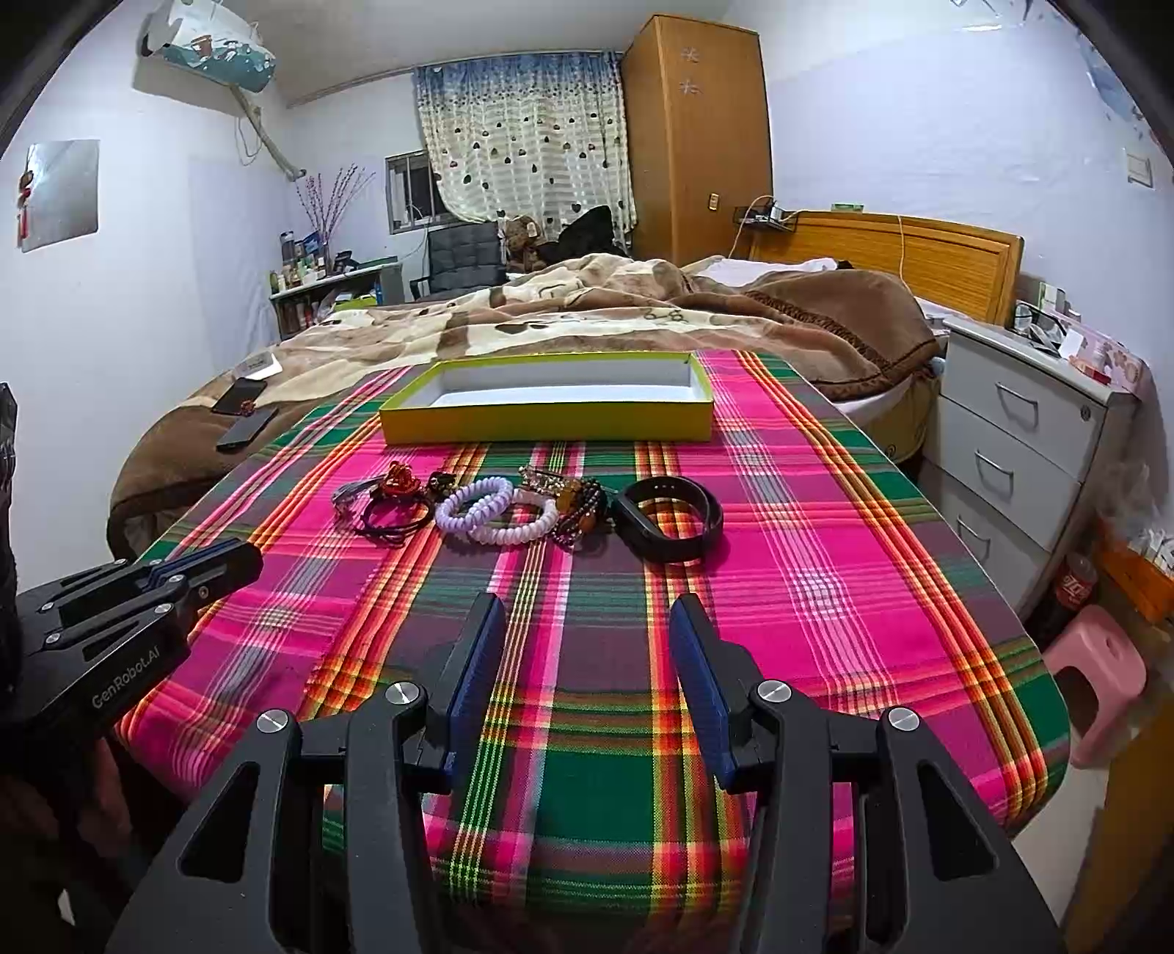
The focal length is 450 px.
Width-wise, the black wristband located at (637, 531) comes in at 60 millimeters.
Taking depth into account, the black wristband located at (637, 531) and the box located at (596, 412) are 139 millimeters apart.
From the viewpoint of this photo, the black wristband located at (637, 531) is 230 millimeters away.
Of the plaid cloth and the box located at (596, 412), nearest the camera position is the plaid cloth.
